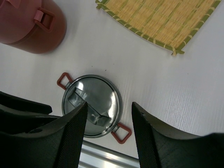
How far ahead of your fingertips is the dark-red lunch box near <32, 24>, counting only the way the gripper faces? Measure in cm.
16.7 cm.
Compute the lateral displacement of the dark-red lunch box near <32, 24> from the center of the fingertips. Measure in cm.
14.3 cm left.
